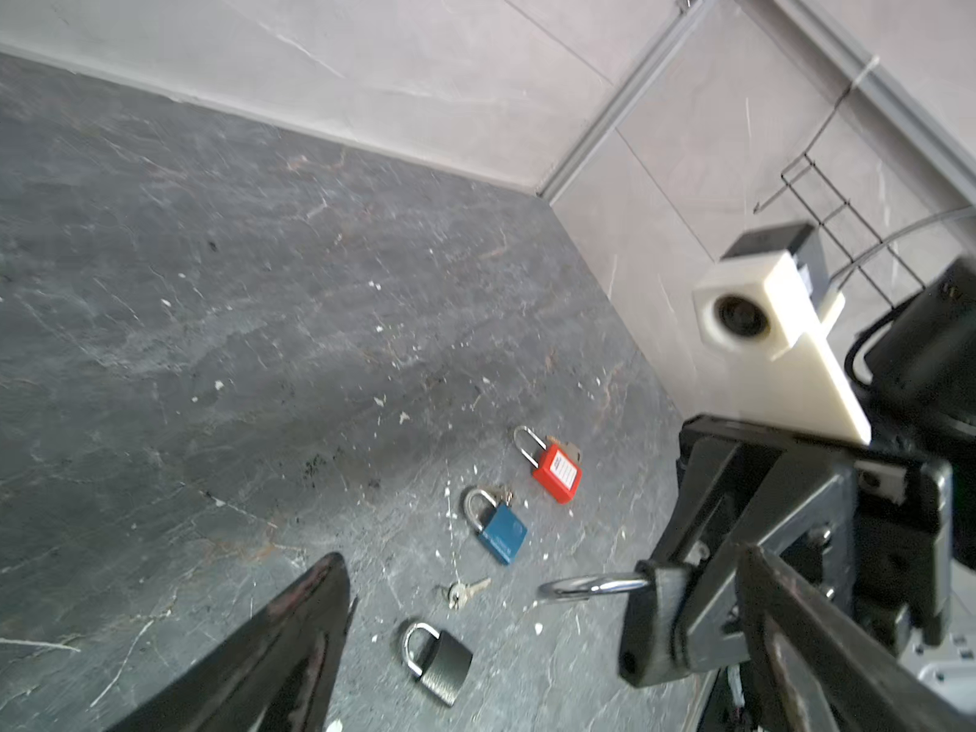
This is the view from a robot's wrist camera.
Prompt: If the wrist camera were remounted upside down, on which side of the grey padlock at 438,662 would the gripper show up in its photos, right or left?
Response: left

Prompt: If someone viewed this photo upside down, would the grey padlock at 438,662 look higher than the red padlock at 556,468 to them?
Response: yes

